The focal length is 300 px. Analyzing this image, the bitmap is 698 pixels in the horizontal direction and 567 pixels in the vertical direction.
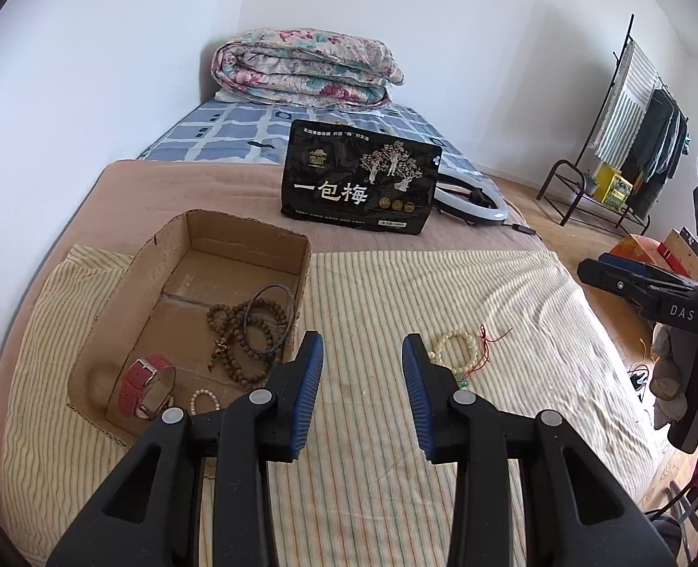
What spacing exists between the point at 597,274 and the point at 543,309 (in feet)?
0.986

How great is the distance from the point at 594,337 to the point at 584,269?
0.373 meters

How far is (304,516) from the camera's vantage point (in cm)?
18.2

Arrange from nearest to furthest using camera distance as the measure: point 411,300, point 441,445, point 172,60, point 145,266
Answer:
point 441,445 < point 145,266 < point 411,300 < point 172,60

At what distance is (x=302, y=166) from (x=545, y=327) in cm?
44.3

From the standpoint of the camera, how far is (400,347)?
1.045ft

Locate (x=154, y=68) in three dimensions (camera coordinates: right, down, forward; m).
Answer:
(-0.504, -0.529, 0.474)

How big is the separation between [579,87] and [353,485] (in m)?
2.510

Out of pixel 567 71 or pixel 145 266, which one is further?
pixel 567 71

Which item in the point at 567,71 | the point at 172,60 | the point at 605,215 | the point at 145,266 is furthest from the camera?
the point at 605,215

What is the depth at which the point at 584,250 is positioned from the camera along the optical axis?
140.0 centimetres

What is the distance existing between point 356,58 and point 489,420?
1.150 metres

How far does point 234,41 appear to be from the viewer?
0.716 m

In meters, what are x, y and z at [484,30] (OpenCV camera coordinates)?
(0.767, -1.436, 1.090)

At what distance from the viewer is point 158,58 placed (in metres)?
0.467

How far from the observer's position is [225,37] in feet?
2.895

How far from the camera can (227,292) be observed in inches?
12.32

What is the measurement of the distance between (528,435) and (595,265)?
16.2 cm

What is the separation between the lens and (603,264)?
0.150 metres

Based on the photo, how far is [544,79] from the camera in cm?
128.5

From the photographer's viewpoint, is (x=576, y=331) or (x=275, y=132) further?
(x=275, y=132)

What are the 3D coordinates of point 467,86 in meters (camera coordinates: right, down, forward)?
(0.698, -1.160, 1.366)

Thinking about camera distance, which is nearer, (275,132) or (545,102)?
(275,132)
